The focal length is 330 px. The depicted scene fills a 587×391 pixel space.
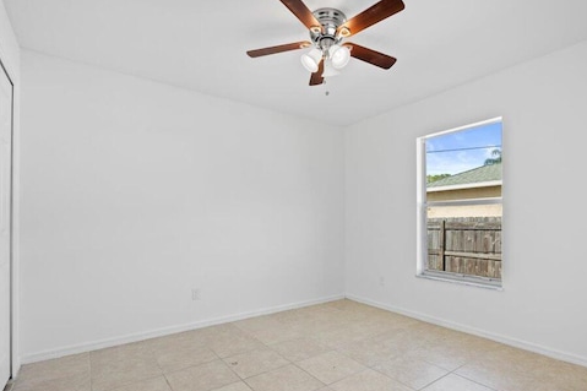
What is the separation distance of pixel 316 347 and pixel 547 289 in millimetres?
2071

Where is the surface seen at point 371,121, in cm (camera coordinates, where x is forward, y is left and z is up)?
(451, -110, 100)

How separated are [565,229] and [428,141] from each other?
1741mm

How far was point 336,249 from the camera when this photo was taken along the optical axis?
4.75m

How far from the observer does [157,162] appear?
3.45m

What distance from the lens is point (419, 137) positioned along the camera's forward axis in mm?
3826

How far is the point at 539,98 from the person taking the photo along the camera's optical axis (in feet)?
9.01

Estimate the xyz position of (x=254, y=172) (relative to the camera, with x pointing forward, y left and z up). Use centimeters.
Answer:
(408, 46, 27)

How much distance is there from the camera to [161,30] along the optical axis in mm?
2639

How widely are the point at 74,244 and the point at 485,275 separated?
395cm

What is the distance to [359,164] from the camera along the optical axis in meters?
4.68

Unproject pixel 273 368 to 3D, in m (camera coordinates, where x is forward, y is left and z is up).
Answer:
(2.51, 0.15, -1.38)

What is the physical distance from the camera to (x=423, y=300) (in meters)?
3.61

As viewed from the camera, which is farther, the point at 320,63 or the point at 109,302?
the point at 109,302

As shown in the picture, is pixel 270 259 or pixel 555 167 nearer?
pixel 555 167

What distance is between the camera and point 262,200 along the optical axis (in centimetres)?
412

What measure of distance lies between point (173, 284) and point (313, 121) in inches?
109

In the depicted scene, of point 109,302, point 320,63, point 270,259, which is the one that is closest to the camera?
point 320,63

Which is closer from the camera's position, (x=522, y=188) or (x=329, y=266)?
(x=522, y=188)

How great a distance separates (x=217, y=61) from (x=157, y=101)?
840 mm

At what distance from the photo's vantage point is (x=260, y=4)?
2.29 metres

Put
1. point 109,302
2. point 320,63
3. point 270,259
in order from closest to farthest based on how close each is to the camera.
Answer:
point 320,63 → point 109,302 → point 270,259

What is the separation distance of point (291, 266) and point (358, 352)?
5.56 feet
